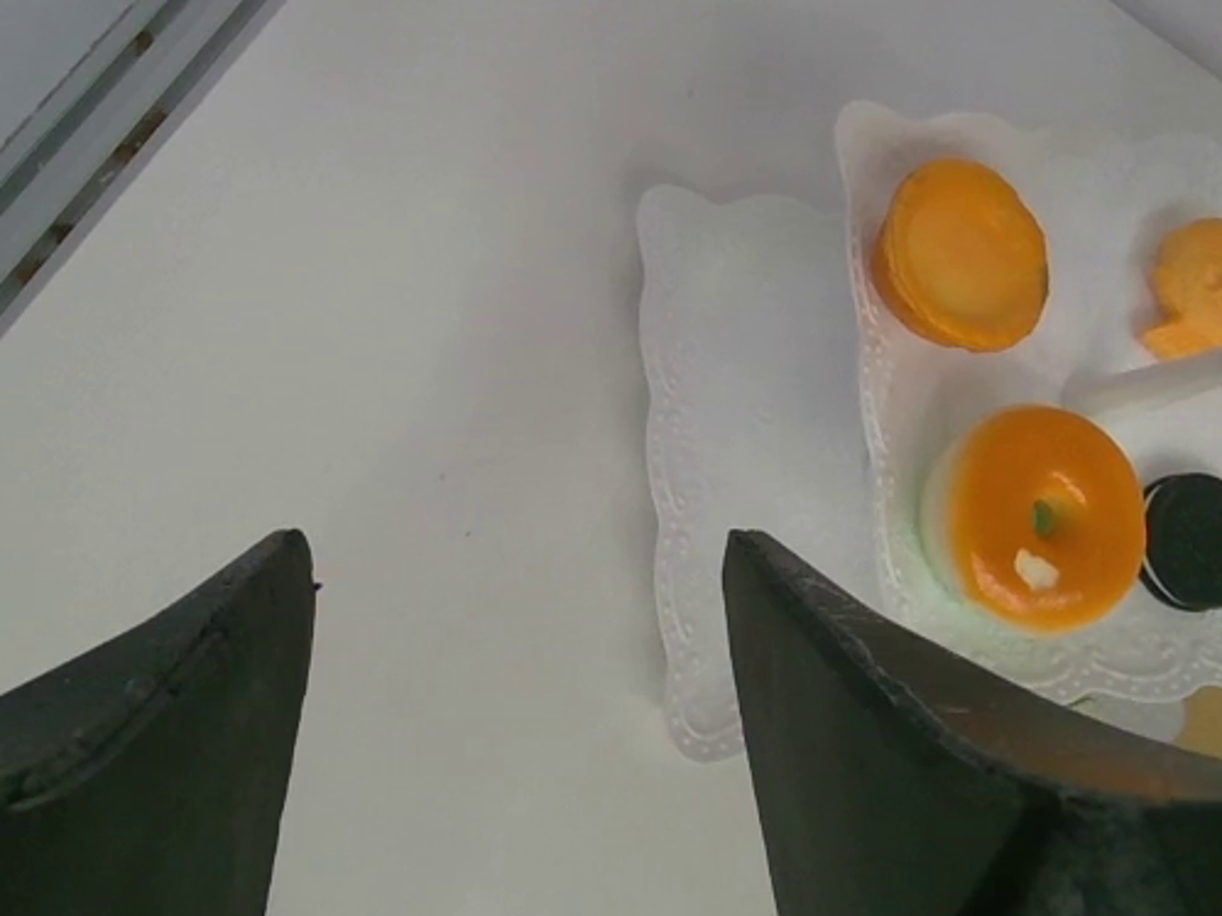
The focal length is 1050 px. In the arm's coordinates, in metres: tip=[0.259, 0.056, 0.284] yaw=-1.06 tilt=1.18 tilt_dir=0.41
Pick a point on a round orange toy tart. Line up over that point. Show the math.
Round orange toy tart: pixel (1032, 503)
Going straight down, the gripper lands at: (357, 671)
Error right in the picture ≈ 0.181 m
Error up in the picture ≈ 0.041 m
Picture right, in the arm's axes = (cos(yaw), sin(yaw)) = (cos(-1.06), sin(-1.06)) = (0.489, -0.872)
Picture up, in the arm's axes = (-sin(yaw), cos(yaw)) = (0.872, 0.489)
Move = error right · picture right + error up · picture up = 0.181 · (0.489, -0.872) + 0.041 · (0.872, 0.489) = (0.124, -0.138) m
New position = tip + move = (0.259, 0.056) + (0.124, -0.138) = (0.383, -0.082) m
Length of the move = √(0.124² + (-0.138)²) = 0.186 m
Lined up to begin with (within 0.02 m)? 0.186 ≥ 0.02, so no
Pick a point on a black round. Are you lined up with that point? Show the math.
Black round: pixel (1206, 547)
Going straight down, the gripper lands at: (357, 671)
Error right in the picture ≈ 0.264 m
Error up in the picture ≈ 0.034 m
Picture right, in the arm's axes = (cos(yaw), sin(yaw)) = (cos(-1.06), sin(-1.06)) = (0.489, -0.872)
Picture up, in the arm's axes = (-sin(yaw), cos(yaw)) = (0.872, 0.489)
Move = error right · picture right + error up · picture up = 0.264 · (0.489, -0.872) + 0.034 · (0.872, 0.489) = (0.159, -0.214) m
New position = tip + move = (0.259, 0.056) + (0.159, -0.214) = (0.418, -0.158) m
Length of the move = √(0.159² + (-0.214)²) = 0.267 m
Lined up (within 0.02 m)? 0.267 ≥ 0.02, so no
